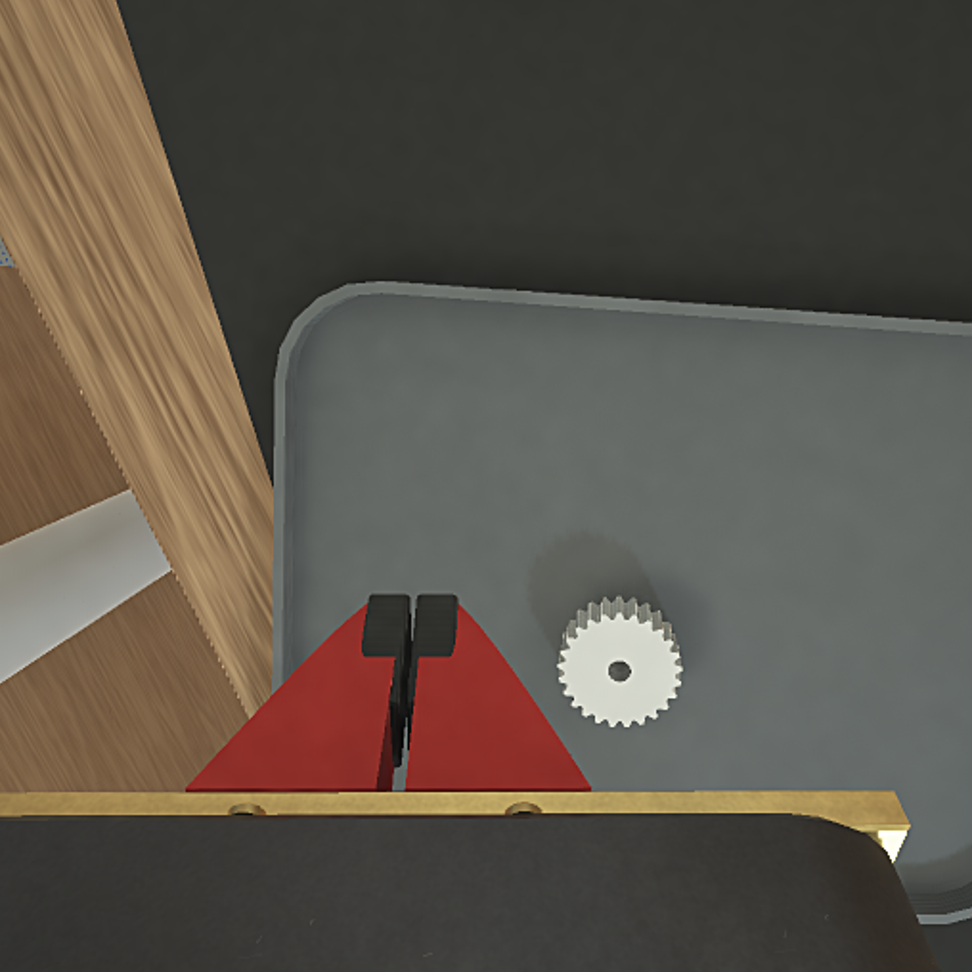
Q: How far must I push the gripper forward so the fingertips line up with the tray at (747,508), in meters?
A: Looks like 0.150 m.
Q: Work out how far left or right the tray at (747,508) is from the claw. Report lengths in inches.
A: Best guess: 4.5 in right.
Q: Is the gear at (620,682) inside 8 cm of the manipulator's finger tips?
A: no
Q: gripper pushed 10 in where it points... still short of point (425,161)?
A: no
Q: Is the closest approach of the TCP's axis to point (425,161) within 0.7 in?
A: no
